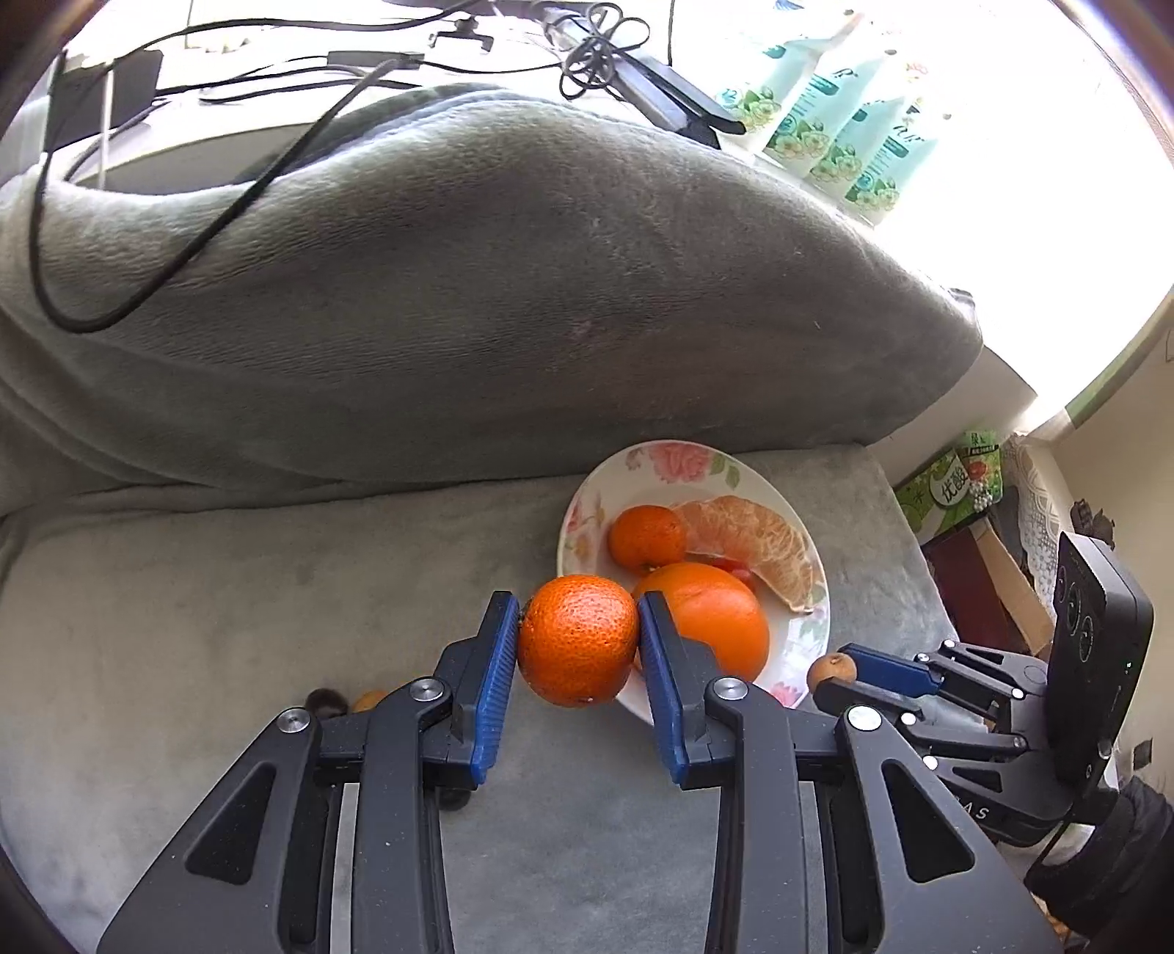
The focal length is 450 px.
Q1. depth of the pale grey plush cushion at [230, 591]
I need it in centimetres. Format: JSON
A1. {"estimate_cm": 17.4}

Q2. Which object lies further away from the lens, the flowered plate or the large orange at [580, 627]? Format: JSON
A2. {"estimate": "flowered plate"}

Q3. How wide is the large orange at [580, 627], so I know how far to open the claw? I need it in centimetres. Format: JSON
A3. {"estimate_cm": 2.8}

